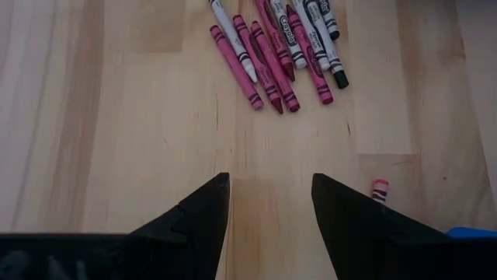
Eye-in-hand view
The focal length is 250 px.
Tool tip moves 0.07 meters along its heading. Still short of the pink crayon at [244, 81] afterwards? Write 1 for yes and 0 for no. 1
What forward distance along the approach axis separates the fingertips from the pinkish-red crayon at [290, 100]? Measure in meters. around 0.093 meters
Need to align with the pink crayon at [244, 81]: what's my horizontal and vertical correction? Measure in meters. left 0.015 meters, then up 0.033 meters
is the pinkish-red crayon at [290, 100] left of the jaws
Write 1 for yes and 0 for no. 0
